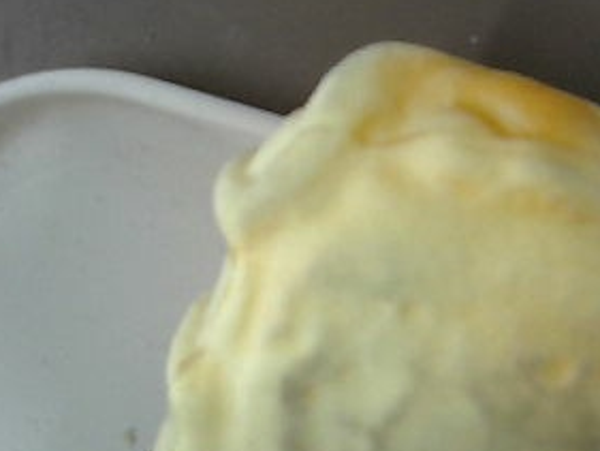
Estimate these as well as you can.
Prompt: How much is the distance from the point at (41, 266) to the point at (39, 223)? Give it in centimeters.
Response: It's about 0.7 cm.

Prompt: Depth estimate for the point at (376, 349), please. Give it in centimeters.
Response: It's roughly 12.1 cm from the lens.

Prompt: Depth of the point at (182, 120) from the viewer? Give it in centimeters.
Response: Roughly 15.1 cm from the viewpoint.

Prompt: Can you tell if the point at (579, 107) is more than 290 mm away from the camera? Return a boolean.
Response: false

